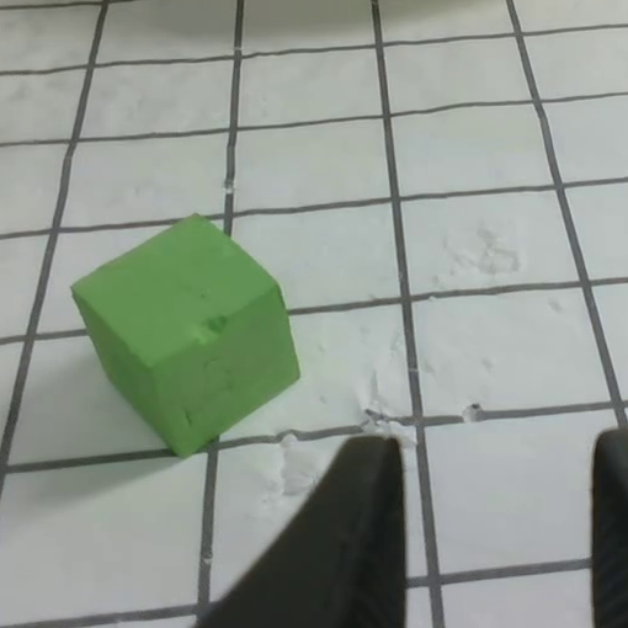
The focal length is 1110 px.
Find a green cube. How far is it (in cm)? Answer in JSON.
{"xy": [177, 303], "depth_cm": 24.5}
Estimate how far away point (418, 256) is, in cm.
30.1
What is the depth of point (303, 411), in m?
0.264
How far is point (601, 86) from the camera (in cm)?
35.3
